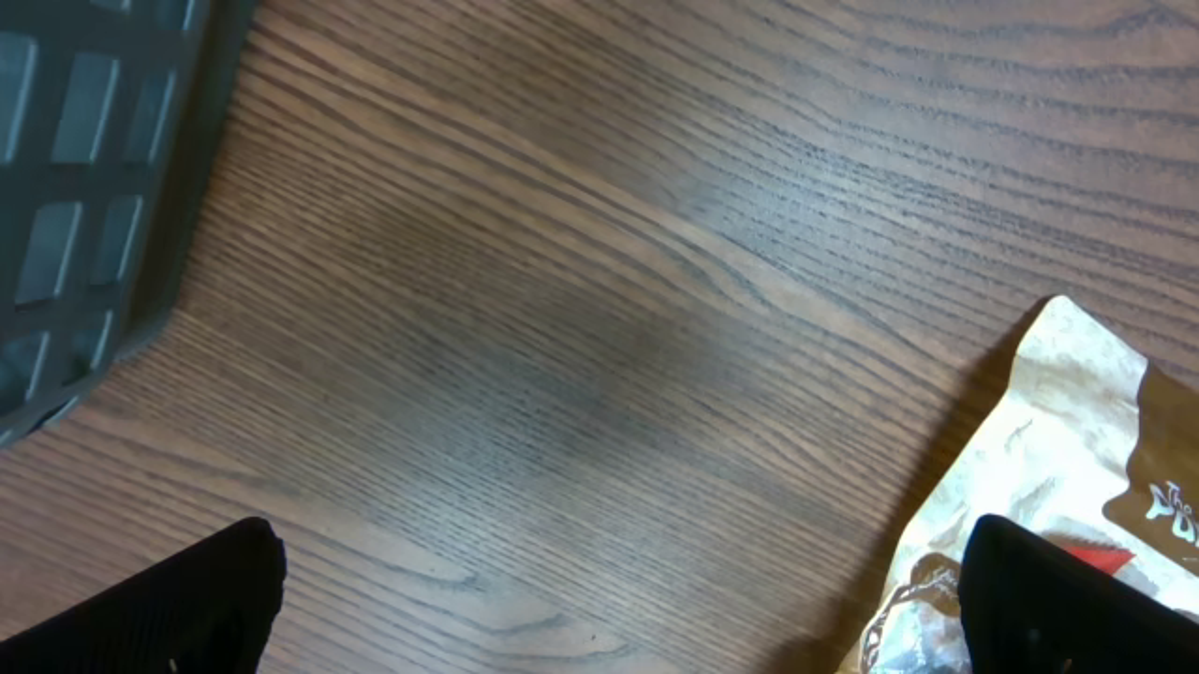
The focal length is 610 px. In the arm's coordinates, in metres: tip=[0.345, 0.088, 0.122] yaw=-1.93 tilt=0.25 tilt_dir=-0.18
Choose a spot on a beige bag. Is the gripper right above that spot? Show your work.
Beige bag: pixel (1076, 465)
Going straight down, the gripper lands at: (617, 360)
Offset right in the picture ≈ 0.146 m
Offset up in the picture ≈ -0.025 m
Picture right, in the arm's axes = (cos(yaw), sin(yaw)) = (cos(-1.93), sin(-1.93)) = (-0.352, -0.936)
Picture up, in the arm's axes = (-sin(yaw), cos(yaw)) = (0.936, -0.352)
Move = offset right × picture right + offset up × picture up = 0.146 × (-0.352, -0.936) + (-0.025) × (0.936, -0.352) = (-0.075, -0.128) m
Target = tip + move = (0.345, 0.088) + (-0.075, -0.128) = (0.270, -0.040) m
Length of the move = √((-0.075)² + (-0.128)²) = 0.148 m
Lined up (within 0.02 m)? 0.148 ≥ 0.02, so no
